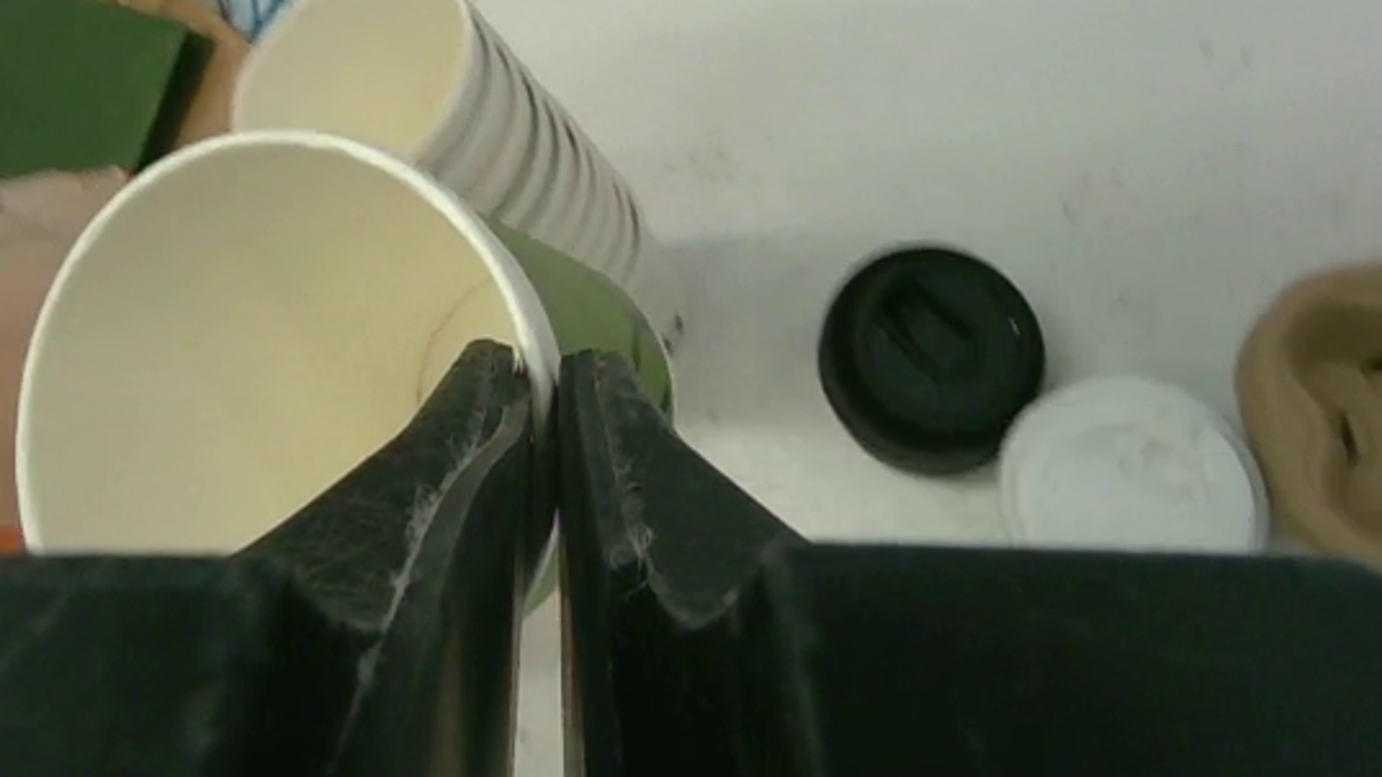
### Width of the lid located at x=930, y=333 greater than 4 cm? Write 1 for yes and 0 for no.
1

### camera to the lid located at x=930, y=333 distance pls
Answer in a sentence.
The lid located at x=930, y=333 is at a depth of 44.6 cm.

